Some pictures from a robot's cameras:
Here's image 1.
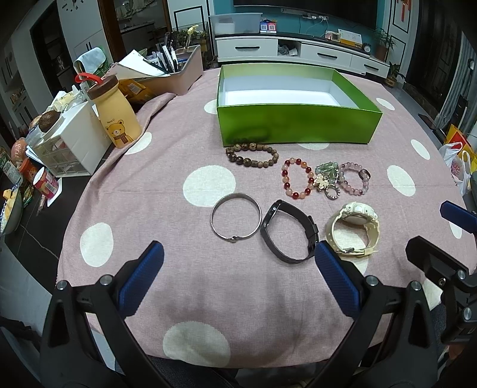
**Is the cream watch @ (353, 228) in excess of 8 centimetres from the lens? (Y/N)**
Y.

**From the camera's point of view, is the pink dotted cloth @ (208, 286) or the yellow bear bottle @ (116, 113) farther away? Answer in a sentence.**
Between the pink dotted cloth @ (208, 286) and the yellow bear bottle @ (116, 113), the one that lies farther from the camera is the yellow bear bottle.

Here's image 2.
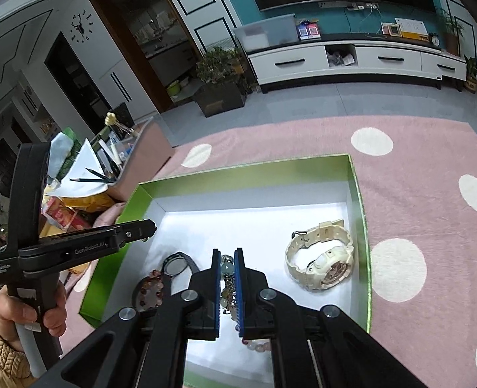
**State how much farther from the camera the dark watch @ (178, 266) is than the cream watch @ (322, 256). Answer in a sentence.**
The camera's distance to the dark watch @ (178, 266) is greater than its distance to the cream watch @ (322, 256) by 7.9 centimetres.

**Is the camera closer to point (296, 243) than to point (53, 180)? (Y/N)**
Y.

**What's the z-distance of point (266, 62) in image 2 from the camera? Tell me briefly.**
The depth of point (266, 62) in image 2 is 134.3 centimetres.

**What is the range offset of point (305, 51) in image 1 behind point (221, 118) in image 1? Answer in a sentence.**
The depth of point (305, 51) in image 1 exceeds that of point (221, 118) in image 1 by 112.3 centimetres.

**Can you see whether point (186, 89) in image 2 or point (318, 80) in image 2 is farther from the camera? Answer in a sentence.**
Comparing how far point (186, 89) in image 2 and point (318, 80) in image 2 are from the camera, the farther is point (186, 89) in image 2.

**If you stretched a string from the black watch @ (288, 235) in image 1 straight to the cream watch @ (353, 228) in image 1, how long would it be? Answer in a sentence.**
distance from the black watch @ (288, 235) in image 1 to the cream watch @ (353, 228) in image 1 is roughly 8.8 centimetres

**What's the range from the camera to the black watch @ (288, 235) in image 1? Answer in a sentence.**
The distance between the camera and the black watch @ (288, 235) in image 1 comes out to 19.8 centimetres.

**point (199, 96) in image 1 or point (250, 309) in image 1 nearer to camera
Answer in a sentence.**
Out of point (199, 96) in image 1 and point (250, 309) in image 1, closest to the camera is point (250, 309) in image 1.

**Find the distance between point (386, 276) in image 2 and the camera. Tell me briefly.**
Point (386, 276) in image 2 is at a depth of 14.8 centimetres.

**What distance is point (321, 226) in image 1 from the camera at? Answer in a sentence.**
Point (321, 226) in image 1 lies at roughly 20.0 centimetres from the camera.

